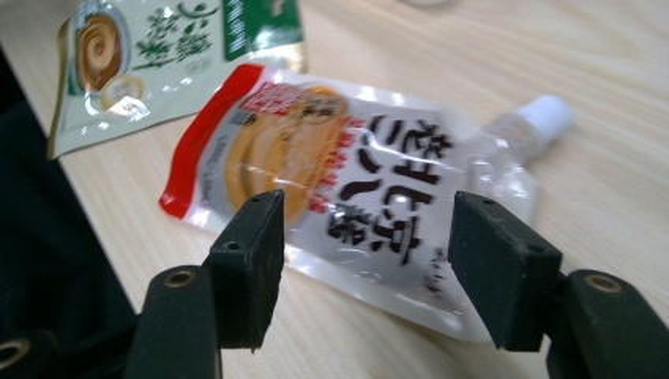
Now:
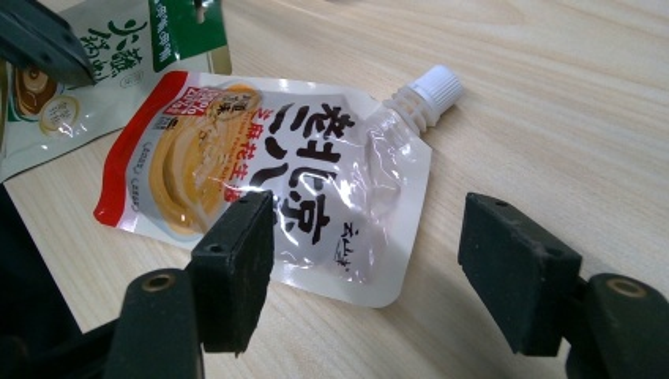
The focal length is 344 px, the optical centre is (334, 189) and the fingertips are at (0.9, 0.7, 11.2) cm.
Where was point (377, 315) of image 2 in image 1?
[468, 348]
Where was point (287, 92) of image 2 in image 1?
[376, 102]
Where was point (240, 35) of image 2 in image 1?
[319, 33]
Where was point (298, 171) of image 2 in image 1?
[393, 189]
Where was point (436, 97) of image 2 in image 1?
[546, 128]
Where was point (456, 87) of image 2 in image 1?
[566, 120]
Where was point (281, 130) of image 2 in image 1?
[375, 143]
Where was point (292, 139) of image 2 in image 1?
[388, 154]
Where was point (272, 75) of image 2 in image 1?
[353, 79]
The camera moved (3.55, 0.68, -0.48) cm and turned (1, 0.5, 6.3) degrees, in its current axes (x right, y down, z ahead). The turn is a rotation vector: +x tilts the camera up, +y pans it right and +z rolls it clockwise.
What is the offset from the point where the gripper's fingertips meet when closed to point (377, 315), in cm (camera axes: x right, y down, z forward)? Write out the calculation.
In image 1: (468, 348)
Lens distortion: small
With the camera's turn undone = (468, 348) rotated by (-1, -0.5, -6.3) degrees = (483, 339)
Shift in x = 483 - 377 = 106 px
Pixels from centre = 483 - 334 = 149 px
Depth = (focal length · move right - pixels from centre · move ahead) / shift = (344 · 3.55 - 149 · (-0.48)) / 106 = (1221.2 - (-71.52)) / 106 = 1292.72 / 106 = 12.2 cm
Right of the camera = (x - centre x) · depth / focal length = (377 - 334) · 12.2 / 344 = 1.5 cm
Down from the camera = (y - centre y) · depth / focal length = (315 - 189) · 12.2 / 344 = 4.5 cm
Offset = (right, down, depth) - fingertips = (1.5, 4.5, 12.2) - (0.9, 0.7, 11.2) = (0.6, 3.8, 1.0) cm
Would the fingertips close on that exact spot? no
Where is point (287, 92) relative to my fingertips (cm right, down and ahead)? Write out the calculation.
In image 1: (376, 102)
Lens distortion: small
With the camera's turn undone = (376, 102) rotated by (-1, -0.5, -6.3) degrees = (363, 105)
Shift in x = 363 - 287 = 76 px
Pixels from centre = 363 - 334 = 29 px
Depth = (focal length · move right - pixels from centre · move ahead) / shift = (344 · 3.55 - 29 · (-0.48)) / 76 = (1221.2 - (-13.92)) / 76 = 1235.12 / 76 = 16.3 cm
Right of the camera = (x - centre x) · depth / focal length = (287 - 334) · 16.3 / 344 = -2.2 cm
Down from the camera = (y - centre y) · depth / focal length = (92 - 189) · 16.3 / 344 = -4.6 cm
Offset = (right, down, depth) - fingertips = (-2.2, -4.6, 16.3) - (0.9, 0.7, 11.2) = (-3.1, -5.3, 5.1) cm
Would the fingertips close on that exact spot? no
